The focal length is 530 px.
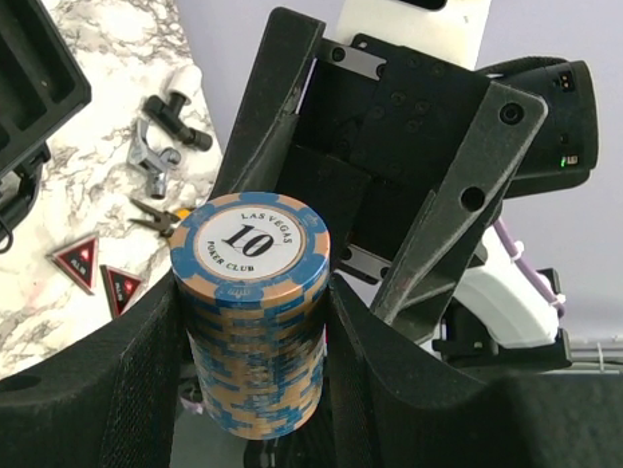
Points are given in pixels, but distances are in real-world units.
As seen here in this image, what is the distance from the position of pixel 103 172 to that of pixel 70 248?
0.352 ft

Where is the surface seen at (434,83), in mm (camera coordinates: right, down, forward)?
(47, -57, 201)

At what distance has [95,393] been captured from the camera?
72 mm

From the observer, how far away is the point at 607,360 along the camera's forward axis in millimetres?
856

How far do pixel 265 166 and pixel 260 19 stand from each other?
2.143 feet

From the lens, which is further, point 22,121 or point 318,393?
point 22,121

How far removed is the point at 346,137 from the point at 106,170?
457mm

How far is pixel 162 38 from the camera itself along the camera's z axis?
727 millimetres

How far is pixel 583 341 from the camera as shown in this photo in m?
0.883

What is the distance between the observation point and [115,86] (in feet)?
2.056

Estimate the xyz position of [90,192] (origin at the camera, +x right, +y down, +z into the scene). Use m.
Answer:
(-0.248, -0.047, 0.572)

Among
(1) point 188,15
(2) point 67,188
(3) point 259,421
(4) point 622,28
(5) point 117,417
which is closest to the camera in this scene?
(5) point 117,417

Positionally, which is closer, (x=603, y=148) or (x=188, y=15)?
(x=603, y=148)

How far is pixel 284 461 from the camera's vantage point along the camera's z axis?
782 mm

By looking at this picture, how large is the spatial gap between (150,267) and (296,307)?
0.576 metres

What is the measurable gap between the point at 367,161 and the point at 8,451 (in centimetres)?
18.1

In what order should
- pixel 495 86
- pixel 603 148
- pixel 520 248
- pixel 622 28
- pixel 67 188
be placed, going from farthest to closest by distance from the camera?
pixel 603 148 → pixel 622 28 → pixel 67 188 → pixel 520 248 → pixel 495 86

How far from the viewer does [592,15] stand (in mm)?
668

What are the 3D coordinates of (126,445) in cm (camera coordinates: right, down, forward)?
(-3.1, 3.5, 8.6)

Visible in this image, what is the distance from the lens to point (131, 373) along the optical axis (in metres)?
0.089

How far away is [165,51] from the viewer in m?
0.731

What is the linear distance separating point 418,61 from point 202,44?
689 mm

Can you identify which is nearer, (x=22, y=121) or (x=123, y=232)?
(x=22, y=121)
